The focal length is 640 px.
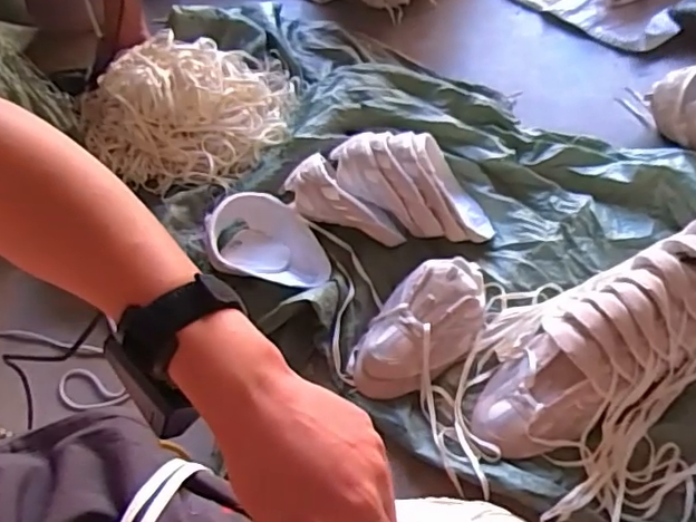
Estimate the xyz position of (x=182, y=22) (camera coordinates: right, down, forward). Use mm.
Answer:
(-320, -462, 1259)

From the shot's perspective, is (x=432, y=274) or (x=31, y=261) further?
(x=432, y=274)

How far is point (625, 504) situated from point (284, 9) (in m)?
1.23

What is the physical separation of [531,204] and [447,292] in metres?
0.30

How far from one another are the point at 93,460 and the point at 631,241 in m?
0.93

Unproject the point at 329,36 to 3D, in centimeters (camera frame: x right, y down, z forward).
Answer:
(-4.0, -49.5, 141.4)

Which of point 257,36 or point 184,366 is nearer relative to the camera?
point 184,366

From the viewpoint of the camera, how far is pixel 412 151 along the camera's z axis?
105.1 cm

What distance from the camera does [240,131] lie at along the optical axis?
3.880ft

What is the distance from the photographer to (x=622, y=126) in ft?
4.26

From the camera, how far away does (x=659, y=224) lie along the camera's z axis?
1.13 m

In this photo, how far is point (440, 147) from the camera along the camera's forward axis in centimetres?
116.6

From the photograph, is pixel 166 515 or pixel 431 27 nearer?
pixel 166 515

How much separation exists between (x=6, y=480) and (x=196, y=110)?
827 mm

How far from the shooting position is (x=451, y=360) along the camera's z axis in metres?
0.98

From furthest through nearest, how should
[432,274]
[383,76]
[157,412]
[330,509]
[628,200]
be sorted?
[383,76] → [628,200] → [432,274] → [157,412] → [330,509]

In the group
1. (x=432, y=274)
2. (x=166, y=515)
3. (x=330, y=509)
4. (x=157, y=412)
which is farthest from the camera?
(x=432, y=274)

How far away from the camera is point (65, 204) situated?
13.97 inches

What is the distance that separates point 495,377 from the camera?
97.3cm

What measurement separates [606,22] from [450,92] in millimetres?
520

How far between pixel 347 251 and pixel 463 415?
334 millimetres

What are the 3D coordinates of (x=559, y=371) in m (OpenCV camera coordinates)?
(0.308, 0.162, 0.919)

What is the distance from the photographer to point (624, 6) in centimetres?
149.6
